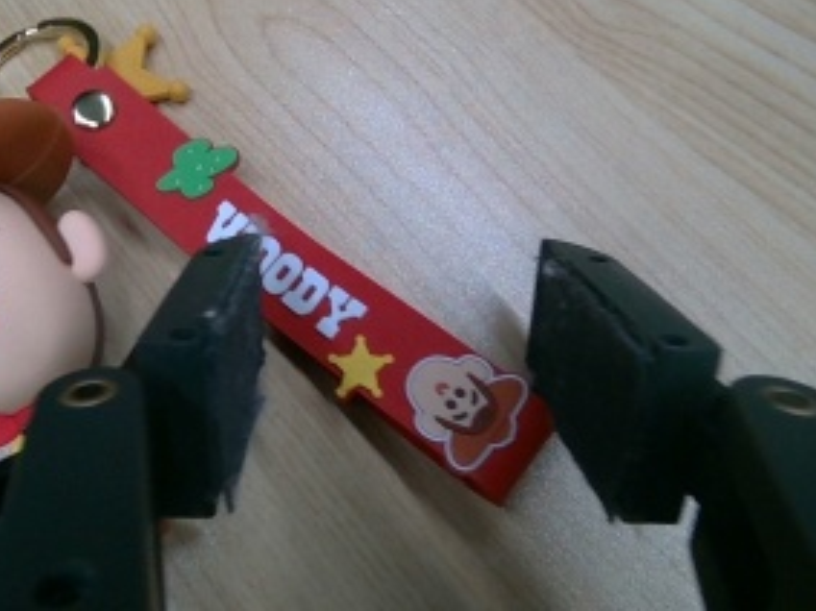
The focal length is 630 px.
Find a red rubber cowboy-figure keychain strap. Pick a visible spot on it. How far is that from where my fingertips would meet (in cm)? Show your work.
Where the fingertips would meet: pixel (394, 313), depth ≈ 11.2 cm
Red rubber cowboy-figure keychain strap: pixel (462, 407), depth ≈ 9.5 cm
Forward = object depth - fingertip depth = 9.5 - 11.2 = -1.7 cm
Right of the fingertips ≈ 0.9 cm
Down from the fingertips ≈ 1.3 cm
Distance = sqrt(forward^2 + right^2 + down^2) = sqrt((-1.7)^2 + 0.9^2 + 1.3^2) = 2.3 cm
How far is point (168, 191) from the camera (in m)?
0.109
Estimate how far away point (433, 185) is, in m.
0.121
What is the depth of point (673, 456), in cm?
7.0
